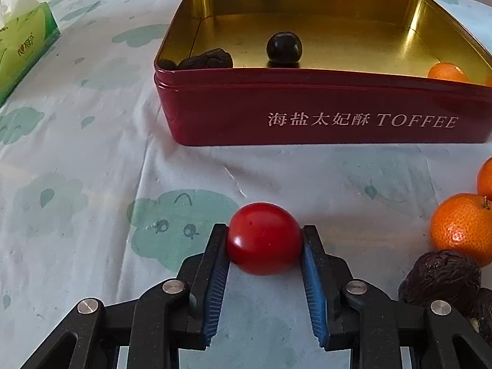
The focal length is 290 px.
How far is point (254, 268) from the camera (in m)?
0.10
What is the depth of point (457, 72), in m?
0.17
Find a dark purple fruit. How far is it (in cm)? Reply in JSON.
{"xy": [448, 276], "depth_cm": 8.5}
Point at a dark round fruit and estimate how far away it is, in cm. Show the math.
Pixel: (283, 47)
Opposite edges: (266, 48), (302, 48)
Span in pixels = 302 - 266 = 36 px
Actual span ~ 2.7 cm
Depth = focal length * actual span / span in pixels = 290 * 2.7 / 36 = 21.8 cm
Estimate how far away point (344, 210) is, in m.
0.14
